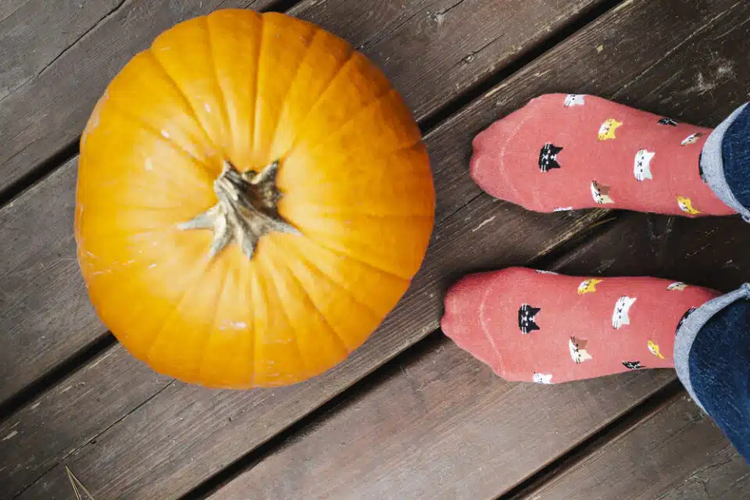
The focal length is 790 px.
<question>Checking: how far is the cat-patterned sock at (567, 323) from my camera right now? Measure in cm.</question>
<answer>That's 68.3 centimetres.</answer>
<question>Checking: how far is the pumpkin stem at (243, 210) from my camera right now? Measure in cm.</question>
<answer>That's 48.1 centimetres.</answer>
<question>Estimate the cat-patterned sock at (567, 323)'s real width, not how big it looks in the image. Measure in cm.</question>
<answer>It's about 9.0 centimetres across.</answer>
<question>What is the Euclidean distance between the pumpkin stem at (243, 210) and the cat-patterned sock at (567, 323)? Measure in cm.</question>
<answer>It's about 33.0 centimetres.</answer>
